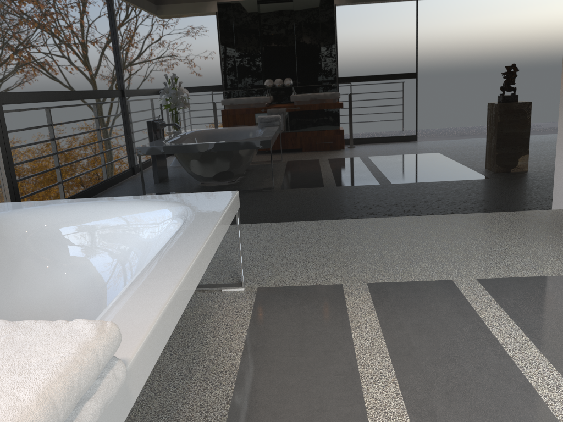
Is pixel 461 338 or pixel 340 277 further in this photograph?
pixel 340 277

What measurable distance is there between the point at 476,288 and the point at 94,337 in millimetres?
1992

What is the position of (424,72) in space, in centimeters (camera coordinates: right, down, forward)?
(99, -92, 337)

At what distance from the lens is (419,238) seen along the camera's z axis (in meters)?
3.10

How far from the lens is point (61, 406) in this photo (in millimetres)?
633

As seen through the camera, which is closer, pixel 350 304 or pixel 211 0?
pixel 350 304

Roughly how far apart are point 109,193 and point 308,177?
1.50 metres

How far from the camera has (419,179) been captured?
140 inches

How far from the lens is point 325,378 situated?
169 centimetres

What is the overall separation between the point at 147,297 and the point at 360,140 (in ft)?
8.40

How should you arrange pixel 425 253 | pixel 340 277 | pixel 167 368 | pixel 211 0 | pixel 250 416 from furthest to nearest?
pixel 211 0 → pixel 425 253 → pixel 340 277 → pixel 167 368 → pixel 250 416

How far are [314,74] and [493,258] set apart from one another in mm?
1691

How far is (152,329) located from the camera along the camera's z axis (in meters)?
1.05

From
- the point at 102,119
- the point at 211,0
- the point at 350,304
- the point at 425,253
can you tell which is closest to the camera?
the point at 350,304

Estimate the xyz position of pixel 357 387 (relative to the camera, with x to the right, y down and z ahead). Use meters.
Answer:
(0.25, 0.61, 1.63)

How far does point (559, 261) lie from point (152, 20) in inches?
116

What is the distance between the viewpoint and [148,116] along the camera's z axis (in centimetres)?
353

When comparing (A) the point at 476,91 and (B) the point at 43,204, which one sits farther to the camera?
(A) the point at 476,91

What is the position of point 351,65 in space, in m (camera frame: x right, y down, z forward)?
(0.48, -0.98, 3.38)

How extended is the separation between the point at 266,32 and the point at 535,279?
2271mm

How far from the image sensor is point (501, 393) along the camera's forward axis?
1.55 metres

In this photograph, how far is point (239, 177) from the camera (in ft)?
11.8

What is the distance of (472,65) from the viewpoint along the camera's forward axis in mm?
3342
